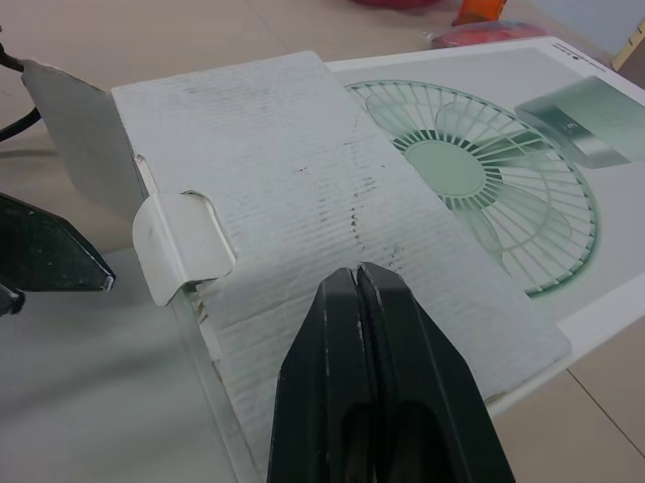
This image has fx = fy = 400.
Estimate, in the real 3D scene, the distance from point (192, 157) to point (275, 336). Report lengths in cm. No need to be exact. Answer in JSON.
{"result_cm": 7}
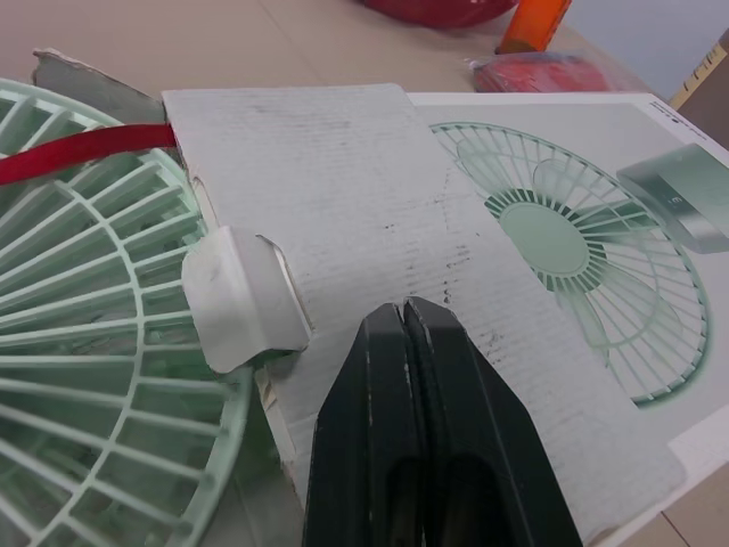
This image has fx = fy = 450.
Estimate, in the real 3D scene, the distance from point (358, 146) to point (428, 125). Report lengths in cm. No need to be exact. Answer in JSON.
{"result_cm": 3}
